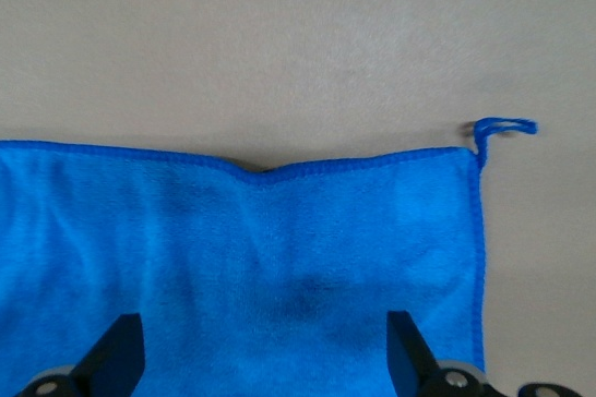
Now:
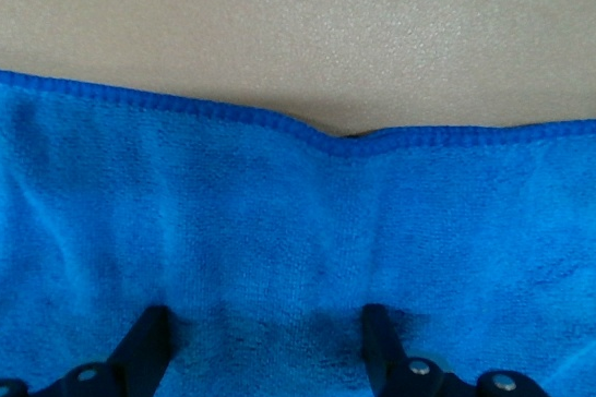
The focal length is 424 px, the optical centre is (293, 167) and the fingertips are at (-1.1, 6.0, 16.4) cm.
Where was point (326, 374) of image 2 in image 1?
[263, 335]
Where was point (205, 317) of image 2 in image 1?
[178, 296]
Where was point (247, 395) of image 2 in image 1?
[211, 354]
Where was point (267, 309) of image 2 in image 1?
[221, 290]
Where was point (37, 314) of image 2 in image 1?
[65, 303]
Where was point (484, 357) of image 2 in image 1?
[373, 315]
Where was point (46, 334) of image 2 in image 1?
[71, 317]
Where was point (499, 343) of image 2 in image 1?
[382, 304]
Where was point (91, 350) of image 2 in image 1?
[102, 327]
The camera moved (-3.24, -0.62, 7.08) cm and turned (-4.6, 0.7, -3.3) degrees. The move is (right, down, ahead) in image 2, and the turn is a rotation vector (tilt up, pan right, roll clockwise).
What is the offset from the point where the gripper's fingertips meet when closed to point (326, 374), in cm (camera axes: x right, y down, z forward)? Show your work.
In image 1: (263, 335)
Lens distortion: small
Without the rotation = (263, 335) rotated by (4.6, -0.7, 3.3) degrees = (250, 295)
Shift in y = 295 - 374 = -79 px
Pixels from centre = 295 - 167 = 128 px
Depth = (focal length * move down - pixels from centre * move ahead) / shift = (424 * (-0.62) - 128 * 7.08) / (-79) = (-262.88 - 906.24) / (-79) = -1169.12 / (-79) = 14.8 cm
Right of the camera = (x - centre x) * depth / focal length = (326 - 293) * 14.8 / 424 = 1.2 cm
Down from the camera = (y - centre y) * depth / focal length = (374 - 167) * 14.8 / 424 = 7.2 cm
Offset = (right, down, depth) - fingertips = (1.2, 7.2, 14.8) - (-1.1, 6.0, 16.4) = (2.3, 1.2, -1.6) cm
Between the fingers? maybe
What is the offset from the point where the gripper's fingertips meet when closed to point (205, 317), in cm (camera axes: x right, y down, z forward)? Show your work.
In image 1: (178, 296)
Lens distortion: small
Without the rotation = (178, 296) rotated by (4.6, -0.7, 3.3) degrees = (169, 253)
Shift in y = 253 - 317 = -64 px
Pixels from centre = 253 - 167 = 86 px
Depth = (focal length * move down - pixels from centre * move ahead) / shift = (424 * (-0.62) - 86 * 7.08) / (-64) = (-262.88 - 608.88) / (-64) = -871.76 / (-64) = 13.6 cm
Right of the camera = (x - centre x) * depth / focal length = (205 - 293) * 13.6 / 424 = -2.8 cm
Down from the camera = (y - centre y) * depth / focal length = (317 - 167) * 13.6 / 424 = 4.8 cm
Offset = (right, down, depth) - fingertips = (-2.8, 4.8, 13.6) - (-1.1, 6.0, 16.4) = (-1.7, -1.2, -2.8) cm
Between the fingers? maybe
